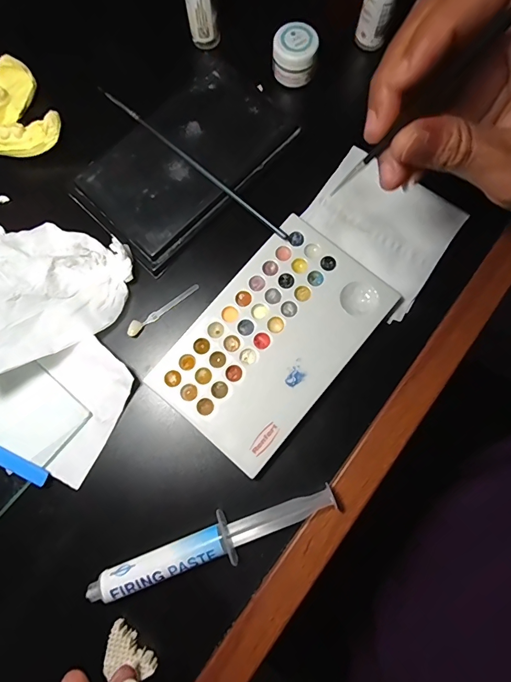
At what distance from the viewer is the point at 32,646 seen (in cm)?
32.1

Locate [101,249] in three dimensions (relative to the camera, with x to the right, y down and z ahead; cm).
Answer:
(-10.6, -6.3, 27.2)

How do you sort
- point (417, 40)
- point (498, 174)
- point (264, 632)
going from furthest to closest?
point (264, 632)
point (498, 174)
point (417, 40)

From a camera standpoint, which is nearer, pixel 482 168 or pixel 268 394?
pixel 482 168

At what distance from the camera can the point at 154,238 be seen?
268mm

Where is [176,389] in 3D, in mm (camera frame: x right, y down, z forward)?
(-50, 31, 250)

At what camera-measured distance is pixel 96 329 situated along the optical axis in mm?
259

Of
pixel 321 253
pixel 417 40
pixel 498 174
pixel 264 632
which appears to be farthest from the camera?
pixel 321 253

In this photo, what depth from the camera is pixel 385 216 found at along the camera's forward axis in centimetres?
28.0

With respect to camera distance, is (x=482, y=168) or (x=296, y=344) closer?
(x=482, y=168)

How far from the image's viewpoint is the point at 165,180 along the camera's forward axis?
0.277m

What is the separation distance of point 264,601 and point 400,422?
0.438 ft

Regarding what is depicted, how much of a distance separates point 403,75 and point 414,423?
7.41 inches

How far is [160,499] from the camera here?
1.355 ft

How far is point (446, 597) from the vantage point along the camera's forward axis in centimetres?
35.1

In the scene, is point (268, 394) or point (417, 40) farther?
point (268, 394)

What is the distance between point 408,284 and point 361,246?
4.0 cm

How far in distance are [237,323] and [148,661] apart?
0.656ft

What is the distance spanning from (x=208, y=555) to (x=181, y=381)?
10.2cm

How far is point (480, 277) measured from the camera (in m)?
0.266

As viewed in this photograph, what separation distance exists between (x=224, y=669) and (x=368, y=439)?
5.95 inches

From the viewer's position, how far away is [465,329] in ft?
0.862

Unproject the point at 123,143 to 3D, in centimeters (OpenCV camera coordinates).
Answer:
(-9.5, -14.3, 28.5)
